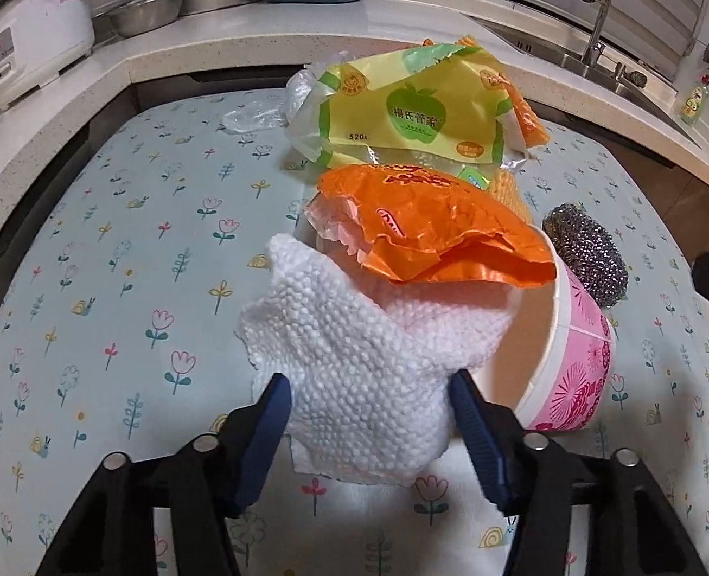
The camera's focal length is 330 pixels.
Please report the distance between the lens and the orange wrapper at column 433, row 225.
(a) 75 mm
(b) 54 mm
(c) 106 mm
(d) 149 mm
-> (c) 106 mm
Check the photo: how much farther is the yellow-green plastic pack at column 411, row 116 than pixel column 467, row 272?
(a) 112 mm
(b) 31 mm
(c) 48 mm
(d) 73 mm
-> (a) 112 mm
Seen from the camera, which is farther off, pixel column 476, row 396 or pixel column 315, row 137?
(a) pixel column 315, row 137
(b) pixel column 476, row 396
-> (a) pixel column 315, row 137
Estimate the distance from the camera to the crumpled white paper towel at column 362, row 366.
(a) 74 mm
(b) 110 mm
(c) 50 mm
(d) 34 mm
-> (b) 110 mm
Hey, which is nearer the camera, pixel column 340, row 355 or pixel column 263, row 406?
(a) pixel column 263, row 406
(b) pixel column 340, row 355
-> (a) pixel column 263, row 406
Camera-wise, pixel column 524, row 184 or pixel column 155, row 452, which is closer?
(a) pixel column 524, row 184
(b) pixel column 155, row 452
-> (b) pixel column 155, row 452
what's the real distance the yellow-green plastic pack at column 411, row 116 to pixel column 467, row 272
(a) 312 mm
(b) 162 mm
-> (b) 162 mm
So how far is the orange wrapper at column 433, row 225 from the crumpled white paper towel at column 362, row 366?
(a) 52 mm
(b) 34 mm
(c) 80 mm
-> (a) 52 mm
